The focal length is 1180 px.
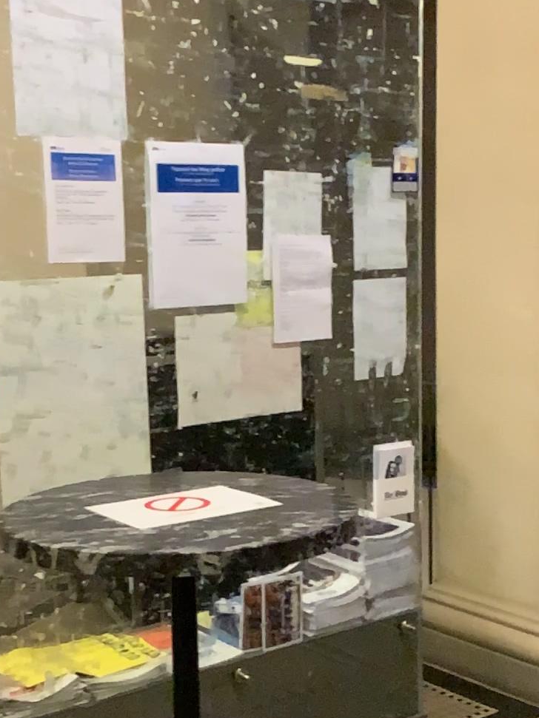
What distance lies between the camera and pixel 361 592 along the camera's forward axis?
3588 millimetres

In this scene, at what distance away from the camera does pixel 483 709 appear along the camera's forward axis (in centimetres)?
391

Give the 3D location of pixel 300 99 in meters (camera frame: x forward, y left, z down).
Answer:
(3.29, -0.08, -0.72)

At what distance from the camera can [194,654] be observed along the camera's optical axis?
312 centimetres

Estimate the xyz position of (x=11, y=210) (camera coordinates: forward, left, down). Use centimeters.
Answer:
(279, 61, -35)

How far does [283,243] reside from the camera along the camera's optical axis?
10.8 ft

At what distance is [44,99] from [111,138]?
7.6 inches

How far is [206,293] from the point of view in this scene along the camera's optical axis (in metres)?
3.15

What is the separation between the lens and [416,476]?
14.0ft

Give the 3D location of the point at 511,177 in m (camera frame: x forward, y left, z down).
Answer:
(3.97, -0.81, -0.61)

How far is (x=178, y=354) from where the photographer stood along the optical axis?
10.2 feet

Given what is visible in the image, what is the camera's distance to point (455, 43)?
4.11 meters

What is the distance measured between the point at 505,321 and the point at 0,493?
6.42ft

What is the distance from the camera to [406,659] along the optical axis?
12.2 ft
